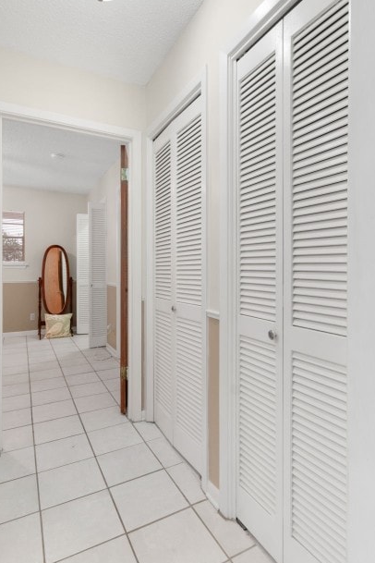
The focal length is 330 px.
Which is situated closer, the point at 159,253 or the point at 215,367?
the point at 215,367

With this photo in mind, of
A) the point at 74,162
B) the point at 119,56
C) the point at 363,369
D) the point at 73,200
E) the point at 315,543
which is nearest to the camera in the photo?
the point at 363,369

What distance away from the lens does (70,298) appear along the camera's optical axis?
5.93 m

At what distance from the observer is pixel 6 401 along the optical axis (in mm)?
2911

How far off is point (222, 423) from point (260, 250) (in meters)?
0.82

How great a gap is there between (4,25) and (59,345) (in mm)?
4020

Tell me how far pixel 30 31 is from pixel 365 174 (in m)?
2.26

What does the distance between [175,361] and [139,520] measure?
2.70 ft

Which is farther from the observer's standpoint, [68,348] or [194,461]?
[68,348]

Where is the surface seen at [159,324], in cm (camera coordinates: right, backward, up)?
(-20, -235, -31)

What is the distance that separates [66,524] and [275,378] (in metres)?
1.17

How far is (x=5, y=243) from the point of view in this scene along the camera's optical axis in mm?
5750

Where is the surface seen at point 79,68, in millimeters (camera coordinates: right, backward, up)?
(-759, -2306, 1503)

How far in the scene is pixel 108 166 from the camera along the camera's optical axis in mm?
4456

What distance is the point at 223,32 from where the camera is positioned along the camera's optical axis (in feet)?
5.04

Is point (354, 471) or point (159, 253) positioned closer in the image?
point (354, 471)

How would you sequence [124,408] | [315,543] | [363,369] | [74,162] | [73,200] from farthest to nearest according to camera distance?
[73,200] > [74,162] > [124,408] > [315,543] > [363,369]

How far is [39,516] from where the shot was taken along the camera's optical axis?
1.58 m

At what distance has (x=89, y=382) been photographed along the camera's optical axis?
133 inches

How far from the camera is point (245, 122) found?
140 cm

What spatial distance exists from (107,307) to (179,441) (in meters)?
3.01

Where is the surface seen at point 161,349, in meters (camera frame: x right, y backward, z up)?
(-0.18, -2.32, -0.48)

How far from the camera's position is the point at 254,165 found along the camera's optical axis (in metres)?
1.36
